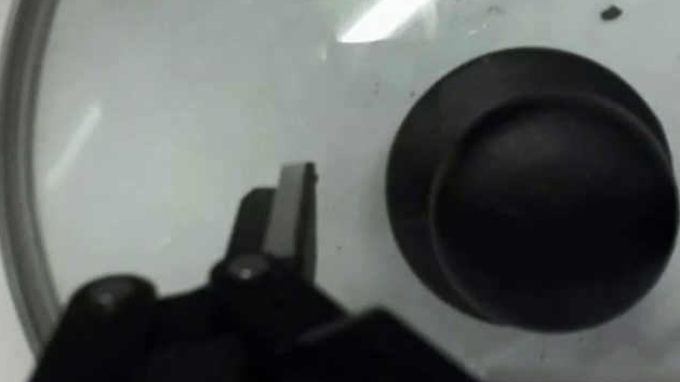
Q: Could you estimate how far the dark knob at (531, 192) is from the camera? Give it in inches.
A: Looks like 6.3 inches.
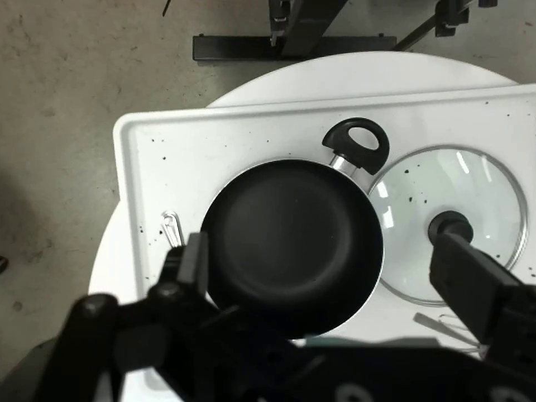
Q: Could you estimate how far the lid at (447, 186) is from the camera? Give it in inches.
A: Looks like 24.6 inches.
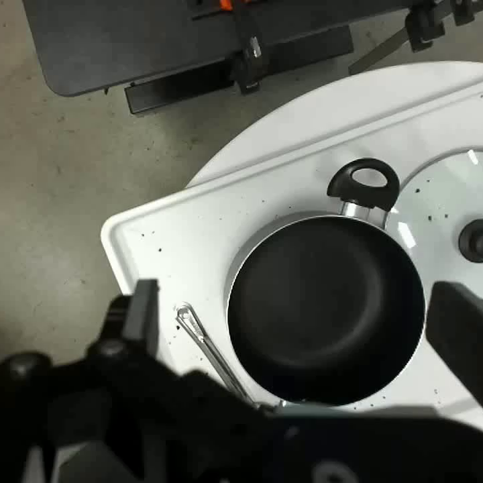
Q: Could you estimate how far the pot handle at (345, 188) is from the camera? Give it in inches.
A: Looks like 23.2 inches.
